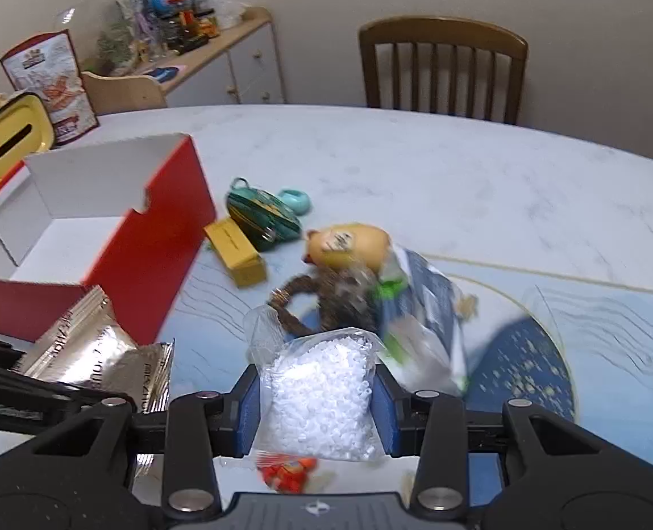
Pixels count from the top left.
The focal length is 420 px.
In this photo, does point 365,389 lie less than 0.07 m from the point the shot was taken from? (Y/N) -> N
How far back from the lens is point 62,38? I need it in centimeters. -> about 59.1 cm
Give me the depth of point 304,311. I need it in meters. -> about 0.369 m
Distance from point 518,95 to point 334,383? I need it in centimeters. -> about 109.6 cm
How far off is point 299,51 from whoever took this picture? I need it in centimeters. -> about 122.3 cm
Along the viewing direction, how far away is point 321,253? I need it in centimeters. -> about 36.9 cm
